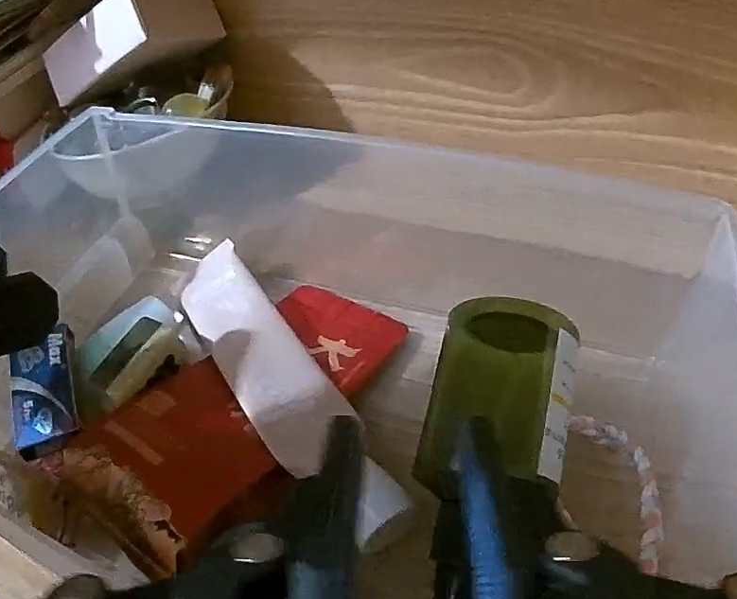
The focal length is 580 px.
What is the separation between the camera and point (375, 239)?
22.1 cm

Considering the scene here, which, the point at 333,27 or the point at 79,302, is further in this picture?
the point at 333,27

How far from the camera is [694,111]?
9.41 inches

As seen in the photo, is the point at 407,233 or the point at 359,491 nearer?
the point at 359,491

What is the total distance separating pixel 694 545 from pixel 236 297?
178mm

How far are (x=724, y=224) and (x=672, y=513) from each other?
0.295 ft

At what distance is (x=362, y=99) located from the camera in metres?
0.303

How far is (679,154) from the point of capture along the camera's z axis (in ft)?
0.841

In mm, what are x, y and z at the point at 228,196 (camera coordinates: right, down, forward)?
(-57, -42, 232)

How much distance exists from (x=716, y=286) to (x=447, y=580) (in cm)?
11.6

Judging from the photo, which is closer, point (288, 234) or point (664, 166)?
point (288, 234)

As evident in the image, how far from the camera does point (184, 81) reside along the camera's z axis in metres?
0.281

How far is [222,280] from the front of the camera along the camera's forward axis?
23.0cm

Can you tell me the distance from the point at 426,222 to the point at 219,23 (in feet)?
0.612

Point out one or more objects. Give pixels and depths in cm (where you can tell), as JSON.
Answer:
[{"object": "olive green bottle", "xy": [500, 393], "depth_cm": 14.9}, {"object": "blue Max box", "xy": [46, 393], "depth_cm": 18.4}, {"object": "clear plastic bin", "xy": [412, 208]}]

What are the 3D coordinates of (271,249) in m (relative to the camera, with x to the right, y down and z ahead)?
(-0.041, -0.021, 0.246)

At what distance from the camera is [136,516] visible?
14.9 cm

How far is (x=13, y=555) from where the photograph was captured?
0.544 ft
